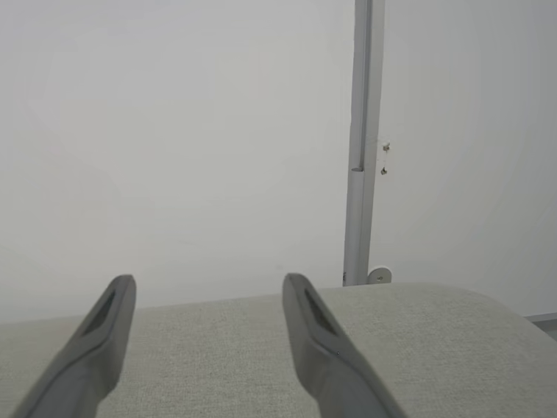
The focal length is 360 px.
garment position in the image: not in frame
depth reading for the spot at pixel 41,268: 48.8 centimeters
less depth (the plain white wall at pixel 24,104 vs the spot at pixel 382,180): the plain white wall at pixel 24,104
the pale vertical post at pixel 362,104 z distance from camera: 55.0 centimeters
